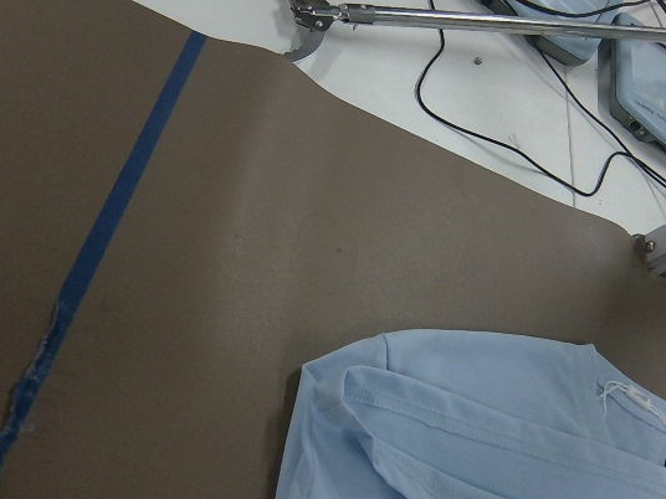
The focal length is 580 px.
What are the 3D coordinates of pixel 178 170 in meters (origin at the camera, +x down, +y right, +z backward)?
(-0.043, -0.084, -0.317)

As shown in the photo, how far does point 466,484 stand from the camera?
302 millimetres

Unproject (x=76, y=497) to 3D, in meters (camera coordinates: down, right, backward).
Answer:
(0.098, -0.101, -0.231)

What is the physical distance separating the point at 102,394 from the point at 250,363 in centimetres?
6.8

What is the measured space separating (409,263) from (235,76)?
0.160 metres

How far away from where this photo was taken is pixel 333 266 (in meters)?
0.330

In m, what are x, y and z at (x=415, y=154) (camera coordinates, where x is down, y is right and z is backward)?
(-0.066, 0.057, -0.399)

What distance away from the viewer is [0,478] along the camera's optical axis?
22.4cm

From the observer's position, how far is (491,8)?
713 mm

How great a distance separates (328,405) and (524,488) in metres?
0.123

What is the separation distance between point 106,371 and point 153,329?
1.09 inches

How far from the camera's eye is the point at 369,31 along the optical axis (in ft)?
1.997

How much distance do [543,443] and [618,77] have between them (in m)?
0.581

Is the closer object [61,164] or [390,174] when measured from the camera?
[61,164]

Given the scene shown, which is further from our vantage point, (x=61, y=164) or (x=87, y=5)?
(x=87, y=5)

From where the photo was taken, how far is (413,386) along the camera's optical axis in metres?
0.313

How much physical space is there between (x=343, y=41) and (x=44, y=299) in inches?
16.67

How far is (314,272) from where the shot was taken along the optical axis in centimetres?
32.4

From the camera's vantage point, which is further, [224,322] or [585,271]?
[585,271]

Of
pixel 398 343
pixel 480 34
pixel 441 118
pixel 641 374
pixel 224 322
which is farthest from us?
pixel 480 34

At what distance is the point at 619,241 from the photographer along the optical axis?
446 mm

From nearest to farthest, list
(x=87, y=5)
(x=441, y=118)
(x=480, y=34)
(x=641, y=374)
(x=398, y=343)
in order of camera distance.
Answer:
(x=398, y=343) → (x=87, y=5) → (x=641, y=374) → (x=441, y=118) → (x=480, y=34)

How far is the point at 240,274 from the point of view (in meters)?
0.304
